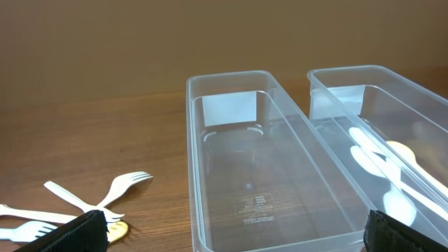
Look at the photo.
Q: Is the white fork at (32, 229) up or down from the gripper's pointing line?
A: down
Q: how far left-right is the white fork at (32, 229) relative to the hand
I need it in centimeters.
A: 22.1 centimeters to the left
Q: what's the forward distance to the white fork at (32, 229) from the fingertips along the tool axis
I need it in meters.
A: 0.140 meters
